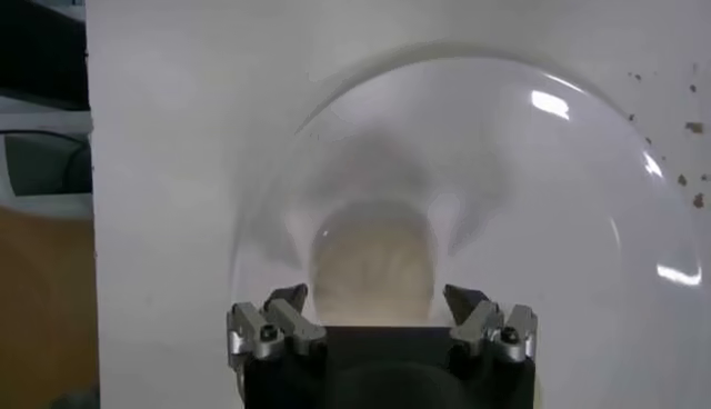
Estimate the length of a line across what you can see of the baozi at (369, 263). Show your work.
Real span ≈ 8.4 cm
Opposite edges: (312, 263), (433, 263)
Span in the image = 433 - 312 = 121 px
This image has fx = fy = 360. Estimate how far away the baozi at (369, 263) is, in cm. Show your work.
Depth = focal length · real span / span in the image = 360 · 8.4 / 121 = 25.0 cm
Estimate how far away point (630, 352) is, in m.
0.26
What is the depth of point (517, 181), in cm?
25.9
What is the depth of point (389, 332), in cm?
16.2
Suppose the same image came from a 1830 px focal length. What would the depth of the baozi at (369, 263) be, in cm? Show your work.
Depth = focal length · real span / span in the image = 1830 · 8.4 / 121 = 127.0 cm
